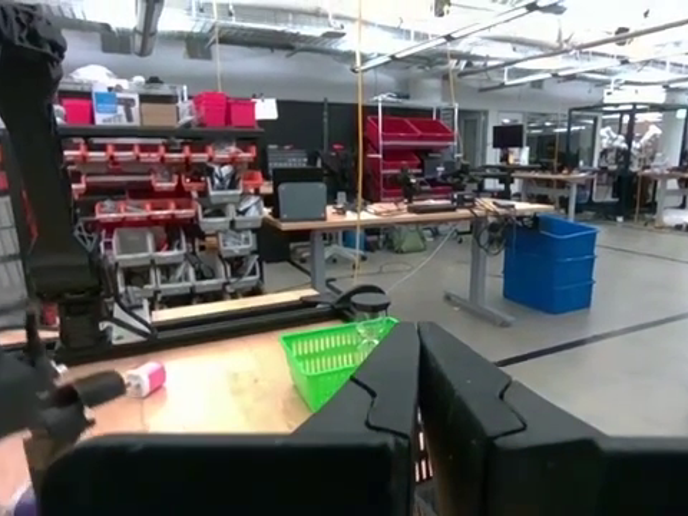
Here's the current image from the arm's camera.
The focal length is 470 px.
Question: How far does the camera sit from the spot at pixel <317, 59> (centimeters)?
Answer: around 500.9 cm

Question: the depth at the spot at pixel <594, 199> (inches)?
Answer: around 227.6 in

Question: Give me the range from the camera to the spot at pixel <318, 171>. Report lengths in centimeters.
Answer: around 232.3 cm

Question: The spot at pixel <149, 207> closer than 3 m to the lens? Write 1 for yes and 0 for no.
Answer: 1

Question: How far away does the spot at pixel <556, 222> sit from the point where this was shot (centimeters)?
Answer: around 323.0 cm

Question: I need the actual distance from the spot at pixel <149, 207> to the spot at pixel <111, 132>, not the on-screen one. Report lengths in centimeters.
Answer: around 34.8 cm

